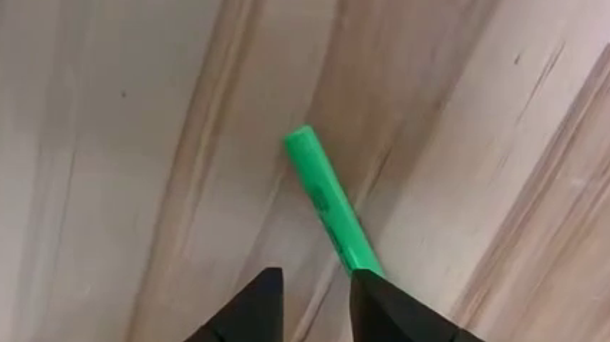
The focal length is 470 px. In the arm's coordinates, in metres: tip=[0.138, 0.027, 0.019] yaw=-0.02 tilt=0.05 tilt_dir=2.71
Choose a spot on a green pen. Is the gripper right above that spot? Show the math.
Green pen: pixel (331, 201)
Going straight down, the gripper lands at: (320, 233)
Offset right in the picture ≈ 0.003 m
Offset up in the picture ≈ 0.012 m
Picture right, in the arm's axes = (cos(yaw), sin(yaw)) = (cos(-0.02), sin(-0.02)) = (1.000, -0.020)
Picture up, in the arm's axes = (-sin(yaw), cos(yaw)) = (0.020, 1.000)
Move = offset right × picture right + offset up × picture up = 0.003 × (1.000, -0.020) + 0.012 × (0.020, 1.000) = (0.003, 0.012) m
Goal = tip + move = (0.138, 0.027) + (0.003, 0.012) = (0.141, 0.039) m
Distance to move = √(0.003² + 0.012²) = 0.012 m
Lined up (within 0.02 m)? 0.012 < 0.02, so yes
